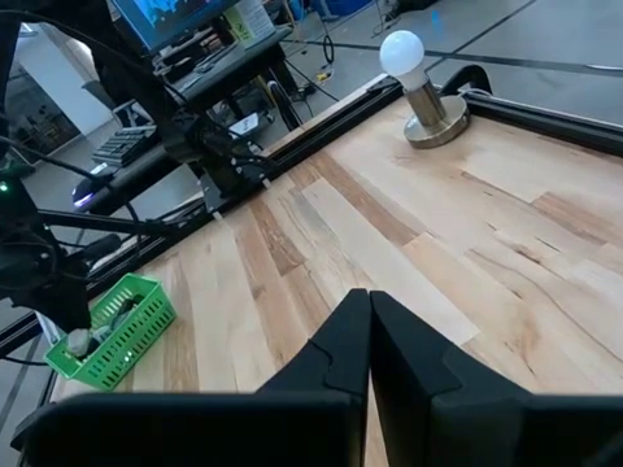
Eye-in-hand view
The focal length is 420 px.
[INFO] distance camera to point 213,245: 70.5 cm
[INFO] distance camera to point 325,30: 540.3 cm
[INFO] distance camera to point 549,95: 213.9 cm
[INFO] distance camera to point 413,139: 60.8 cm
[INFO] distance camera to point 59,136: 453.6 cm
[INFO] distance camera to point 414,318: 8.3 cm
